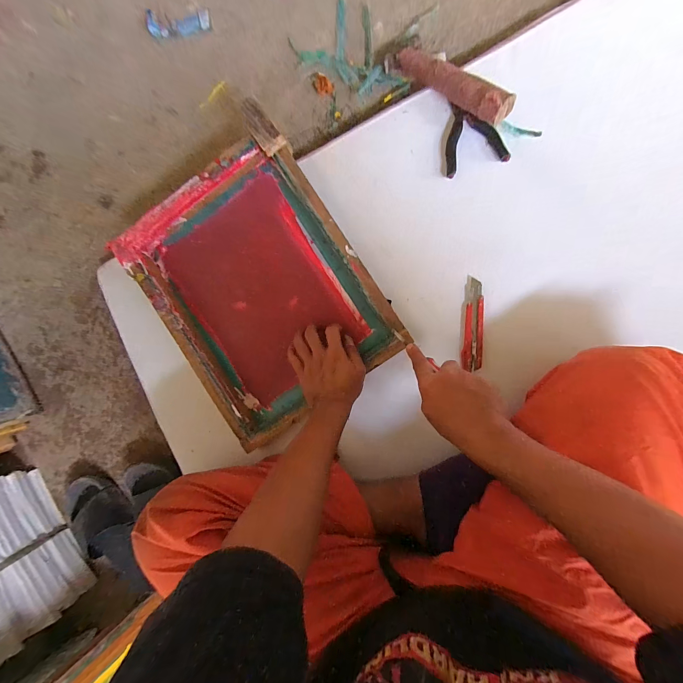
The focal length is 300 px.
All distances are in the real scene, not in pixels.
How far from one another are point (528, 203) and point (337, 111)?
1.260ft

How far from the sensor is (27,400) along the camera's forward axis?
2.103 feet

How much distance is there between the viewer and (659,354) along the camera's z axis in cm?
39.1

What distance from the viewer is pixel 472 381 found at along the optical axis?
1.257ft

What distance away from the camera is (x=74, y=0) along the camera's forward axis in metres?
0.591

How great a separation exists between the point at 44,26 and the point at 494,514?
123.0 centimetres

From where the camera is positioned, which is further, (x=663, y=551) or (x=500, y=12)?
(x=500, y=12)

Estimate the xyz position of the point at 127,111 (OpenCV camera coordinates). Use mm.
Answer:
(-432, -463, 609)

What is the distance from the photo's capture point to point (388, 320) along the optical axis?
503 millimetres

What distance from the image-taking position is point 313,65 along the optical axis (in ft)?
1.838

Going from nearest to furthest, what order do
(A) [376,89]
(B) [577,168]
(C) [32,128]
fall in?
(B) [577,168] < (A) [376,89] < (C) [32,128]

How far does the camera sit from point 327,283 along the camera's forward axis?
556mm

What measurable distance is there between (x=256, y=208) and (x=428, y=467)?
0.562 metres

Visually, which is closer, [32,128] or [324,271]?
[324,271]

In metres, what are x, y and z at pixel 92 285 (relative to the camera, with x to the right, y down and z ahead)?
(-0.529, -0.119, 0.642)

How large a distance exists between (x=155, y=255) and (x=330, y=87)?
453 millimetres

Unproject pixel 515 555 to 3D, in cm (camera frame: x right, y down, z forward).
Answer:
(22.5, 27.6, 38.9)

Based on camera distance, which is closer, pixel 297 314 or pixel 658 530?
pixel 658 530

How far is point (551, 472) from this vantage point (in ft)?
1.050

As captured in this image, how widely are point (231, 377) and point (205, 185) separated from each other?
0.340 m

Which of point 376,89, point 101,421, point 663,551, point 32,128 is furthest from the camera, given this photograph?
point 32,128

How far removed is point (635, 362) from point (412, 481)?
35.3cm

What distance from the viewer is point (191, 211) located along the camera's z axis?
56.6 centimetres
